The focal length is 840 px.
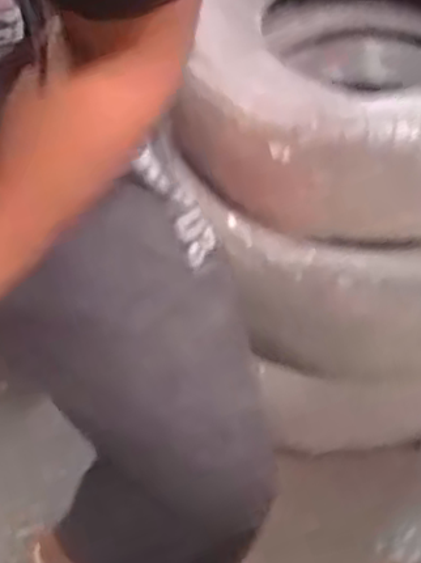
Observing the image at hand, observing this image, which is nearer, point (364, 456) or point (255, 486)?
point (255, 486)

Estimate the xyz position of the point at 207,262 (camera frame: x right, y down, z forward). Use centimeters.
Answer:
(-0.2, -1.4, 62.4)

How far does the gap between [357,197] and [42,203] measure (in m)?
0.448

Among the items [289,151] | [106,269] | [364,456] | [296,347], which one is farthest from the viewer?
[364,456]

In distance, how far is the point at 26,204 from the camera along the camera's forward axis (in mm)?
499

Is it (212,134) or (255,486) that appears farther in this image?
(212,134)

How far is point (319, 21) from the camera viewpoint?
4.088ft

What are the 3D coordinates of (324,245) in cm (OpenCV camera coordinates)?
(12.4, -3.9, 90.5)

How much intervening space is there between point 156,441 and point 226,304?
0.115 m

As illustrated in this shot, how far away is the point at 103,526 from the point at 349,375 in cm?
33.2

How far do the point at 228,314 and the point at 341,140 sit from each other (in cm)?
30.3

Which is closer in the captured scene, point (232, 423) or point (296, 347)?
point (232, 423)

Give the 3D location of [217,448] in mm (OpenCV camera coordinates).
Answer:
(6, 125, 622)

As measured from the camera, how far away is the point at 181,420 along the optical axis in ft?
2.025

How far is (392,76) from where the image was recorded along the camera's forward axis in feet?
3.958

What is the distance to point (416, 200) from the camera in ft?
2.828

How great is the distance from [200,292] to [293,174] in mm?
303

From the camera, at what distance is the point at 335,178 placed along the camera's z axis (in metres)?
0.861

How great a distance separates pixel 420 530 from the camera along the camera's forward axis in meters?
1.045

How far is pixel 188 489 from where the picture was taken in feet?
2.056

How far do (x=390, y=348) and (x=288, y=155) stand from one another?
26.3cm

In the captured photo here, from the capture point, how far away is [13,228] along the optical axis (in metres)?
0.504

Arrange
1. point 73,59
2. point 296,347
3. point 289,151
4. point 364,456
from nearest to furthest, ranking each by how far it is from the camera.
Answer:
1. point 73,59
2. point 289,151
3. point 296,347
4. point 364,456
